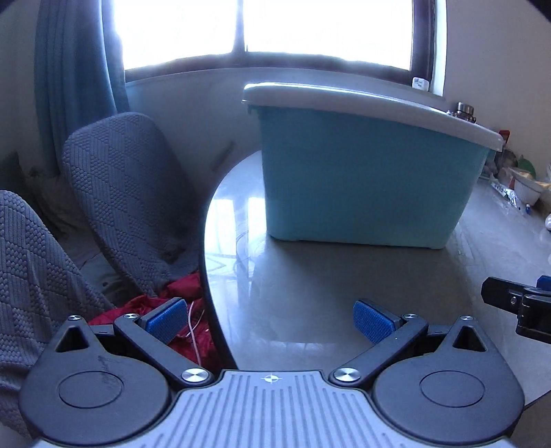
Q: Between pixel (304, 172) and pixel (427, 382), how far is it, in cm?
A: 23.1 centimeters
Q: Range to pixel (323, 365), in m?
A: 0.195 meters
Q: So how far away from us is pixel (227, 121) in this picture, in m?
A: 0.792 meters
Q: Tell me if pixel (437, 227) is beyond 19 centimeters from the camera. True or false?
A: True
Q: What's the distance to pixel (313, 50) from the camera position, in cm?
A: 76.0 centimeters
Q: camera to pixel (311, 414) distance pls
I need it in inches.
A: 1.9 inches
